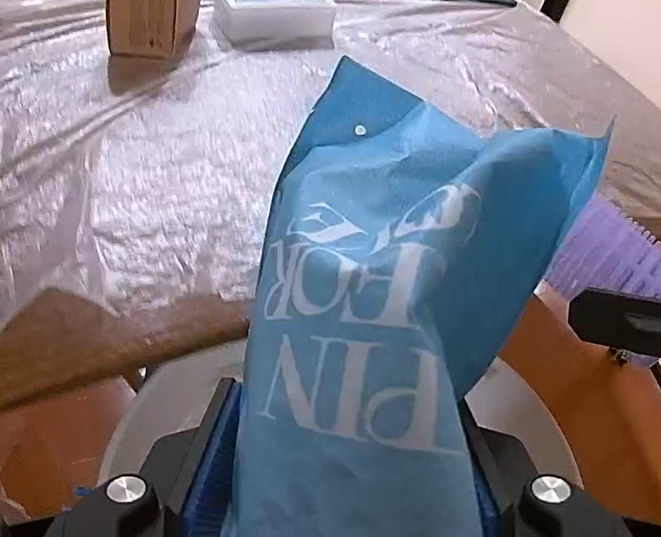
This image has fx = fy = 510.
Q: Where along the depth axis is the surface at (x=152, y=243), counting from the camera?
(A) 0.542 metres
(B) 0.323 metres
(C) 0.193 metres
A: C
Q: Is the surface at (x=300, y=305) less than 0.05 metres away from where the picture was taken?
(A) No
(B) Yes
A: A
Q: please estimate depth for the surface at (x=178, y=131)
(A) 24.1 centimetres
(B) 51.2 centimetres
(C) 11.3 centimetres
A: A
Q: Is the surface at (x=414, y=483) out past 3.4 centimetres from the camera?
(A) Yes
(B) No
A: A
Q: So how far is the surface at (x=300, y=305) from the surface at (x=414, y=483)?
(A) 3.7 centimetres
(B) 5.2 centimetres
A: A
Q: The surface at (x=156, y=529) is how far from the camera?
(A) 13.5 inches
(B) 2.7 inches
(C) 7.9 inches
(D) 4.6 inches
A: B
